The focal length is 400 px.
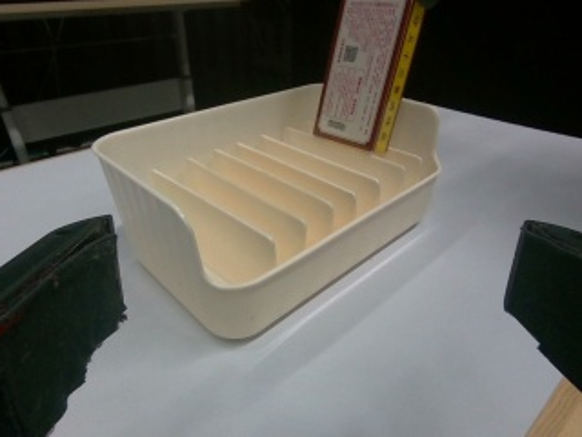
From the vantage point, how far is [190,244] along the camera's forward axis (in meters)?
0.19

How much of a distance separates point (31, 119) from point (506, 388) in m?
1.88

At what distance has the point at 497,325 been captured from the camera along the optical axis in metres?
0.24

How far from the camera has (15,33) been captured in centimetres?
152.3

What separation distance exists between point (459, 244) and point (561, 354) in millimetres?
253

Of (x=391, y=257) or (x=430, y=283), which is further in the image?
(x=391, y=257)

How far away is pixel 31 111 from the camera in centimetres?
156.4

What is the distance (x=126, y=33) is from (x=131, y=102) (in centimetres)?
30.1

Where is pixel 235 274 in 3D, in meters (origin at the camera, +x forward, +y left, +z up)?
(0.252, 0.036, -0.035)

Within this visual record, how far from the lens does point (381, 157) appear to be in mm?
313

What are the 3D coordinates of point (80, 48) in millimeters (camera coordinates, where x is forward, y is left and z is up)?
(1660, 907, 734)

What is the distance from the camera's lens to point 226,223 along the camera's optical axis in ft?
0.77

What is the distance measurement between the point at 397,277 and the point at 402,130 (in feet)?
0.41

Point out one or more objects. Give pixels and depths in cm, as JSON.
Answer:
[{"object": "cream slotted rack", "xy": [166, 150], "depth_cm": 28.5}, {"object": "flat box", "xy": [364, 68], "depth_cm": 29.9}]

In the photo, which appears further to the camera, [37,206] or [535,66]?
[535,66]

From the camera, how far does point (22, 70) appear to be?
1.59 meters

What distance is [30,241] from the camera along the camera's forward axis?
312 mm

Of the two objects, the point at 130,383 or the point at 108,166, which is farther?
the point at 108,166
